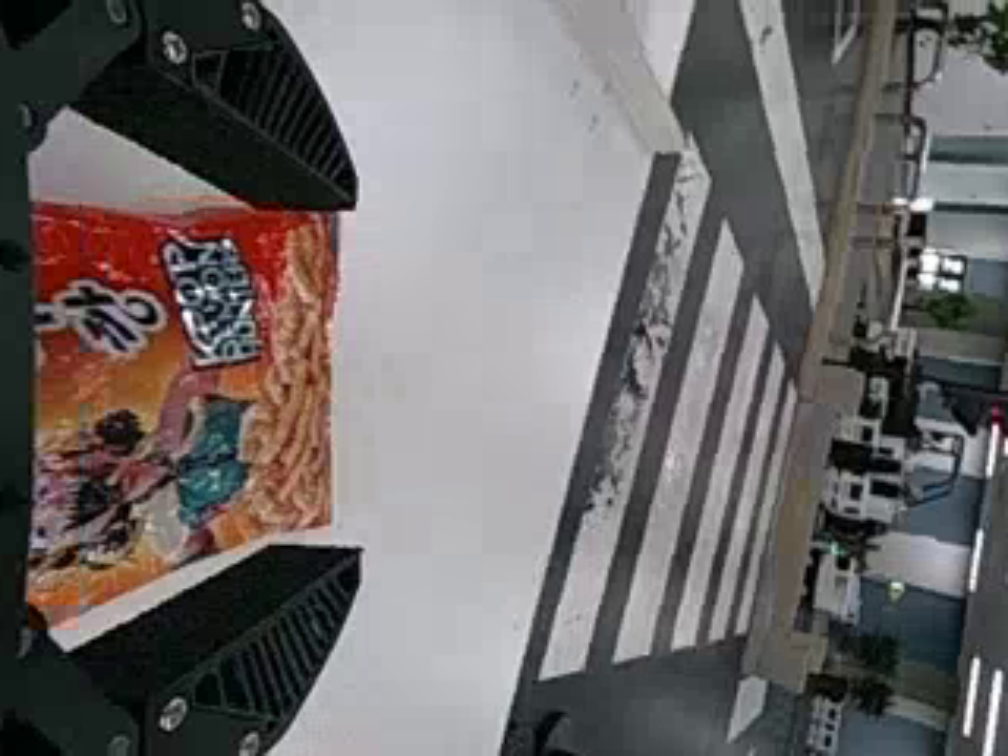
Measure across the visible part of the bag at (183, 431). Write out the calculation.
True size ≈ 14.6 cm
Edge pixels: (182, 566), (186, 210)
Apparent size = √((186 - 182)² + (566 - 210)²) = 356 px
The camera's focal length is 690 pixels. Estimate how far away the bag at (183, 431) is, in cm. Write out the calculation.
Distance = focal length × true size / apparent size = 690 × 14.6 / 356 = 28.3 cm
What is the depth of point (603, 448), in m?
2.611
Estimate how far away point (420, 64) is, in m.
0.420
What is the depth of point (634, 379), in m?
2.780
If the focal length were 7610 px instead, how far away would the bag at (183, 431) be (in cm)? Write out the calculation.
Distance = focal length × true size / apparent size = 7610 × 14.6 / 356 = 312.1 cm
